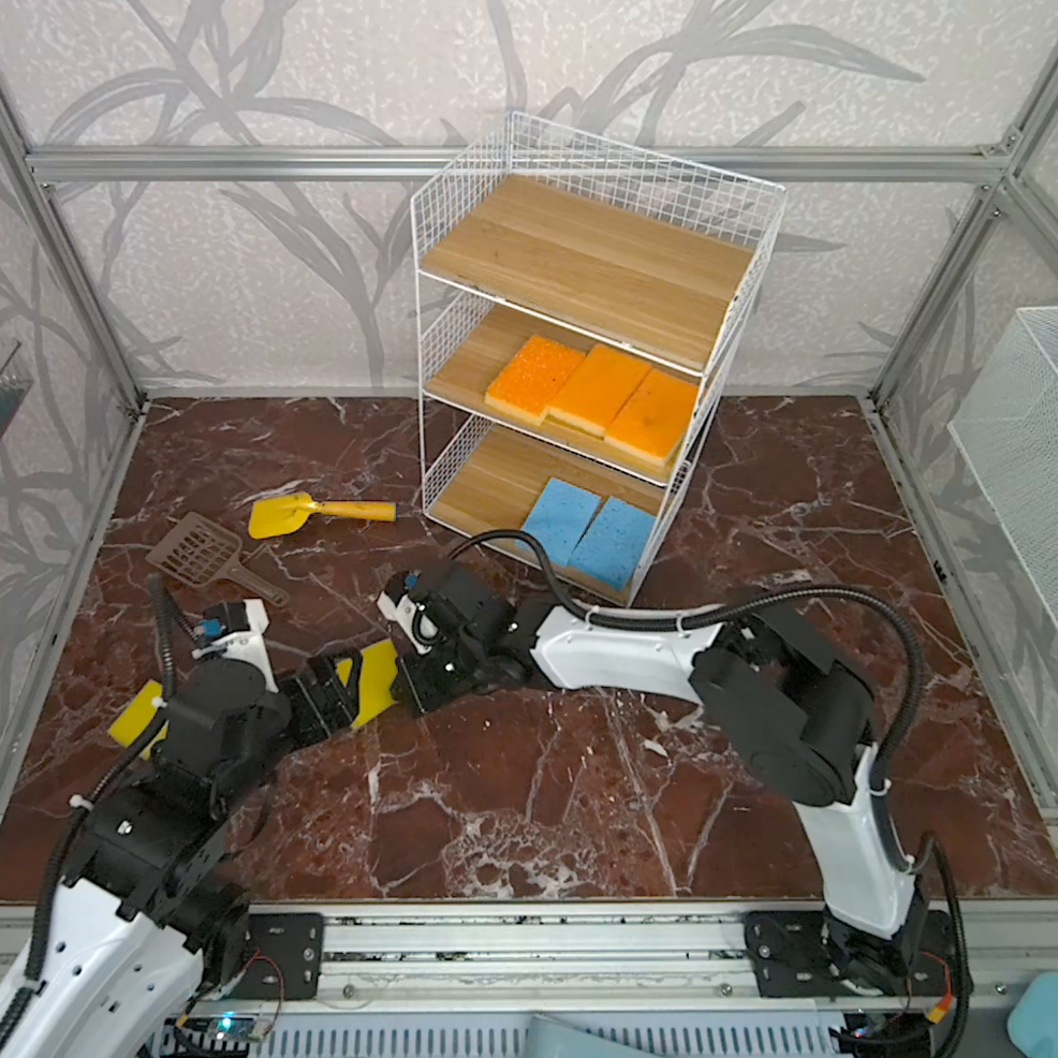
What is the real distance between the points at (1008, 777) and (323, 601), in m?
0.81
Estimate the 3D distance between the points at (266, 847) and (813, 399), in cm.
99.5
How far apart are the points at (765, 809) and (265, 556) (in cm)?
67.2
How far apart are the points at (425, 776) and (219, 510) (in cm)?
47.0
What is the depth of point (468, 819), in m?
0.84
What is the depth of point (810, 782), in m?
0.52
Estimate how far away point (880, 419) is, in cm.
124.3
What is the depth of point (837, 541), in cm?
106.8
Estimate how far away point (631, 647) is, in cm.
60.0
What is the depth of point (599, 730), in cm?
90.1
